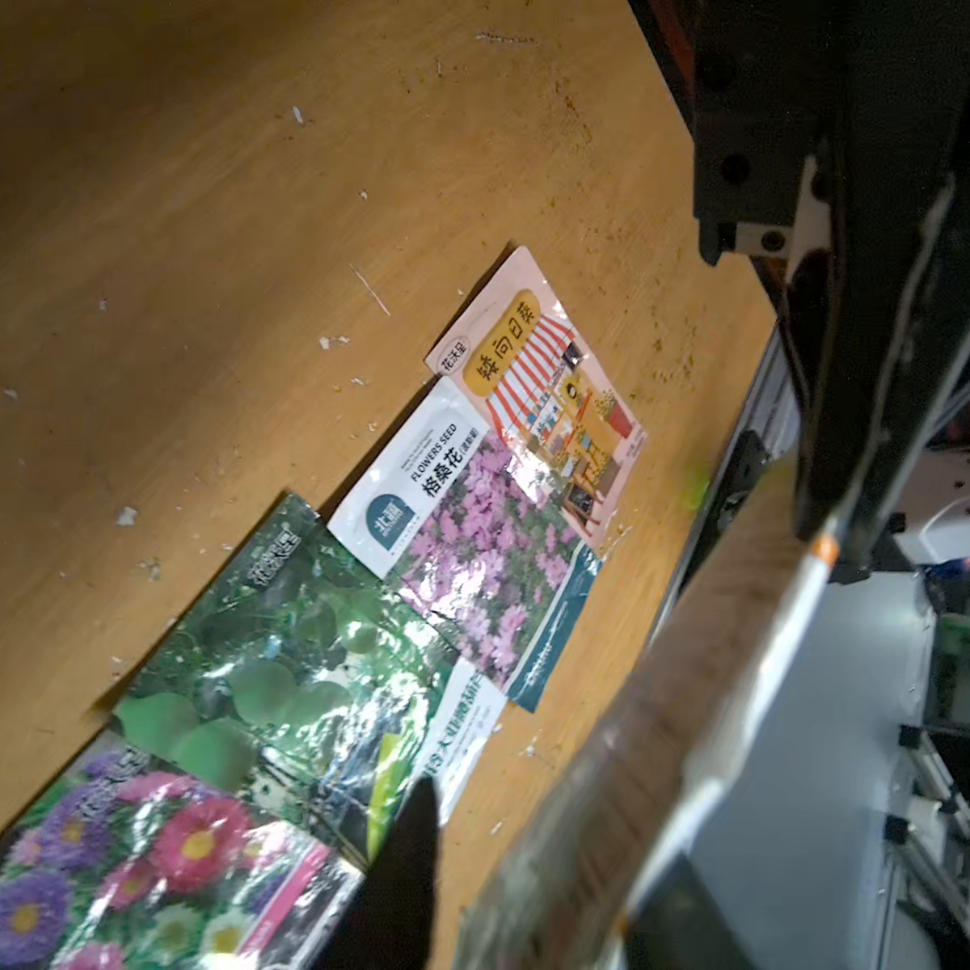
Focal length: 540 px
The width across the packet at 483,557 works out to 0.102m.
